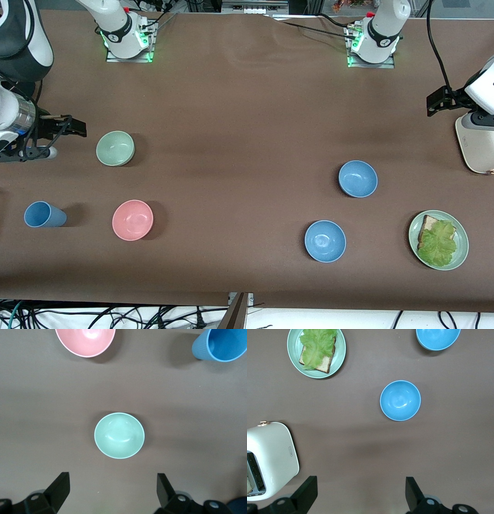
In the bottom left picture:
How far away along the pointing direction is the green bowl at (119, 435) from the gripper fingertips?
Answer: 291 mm
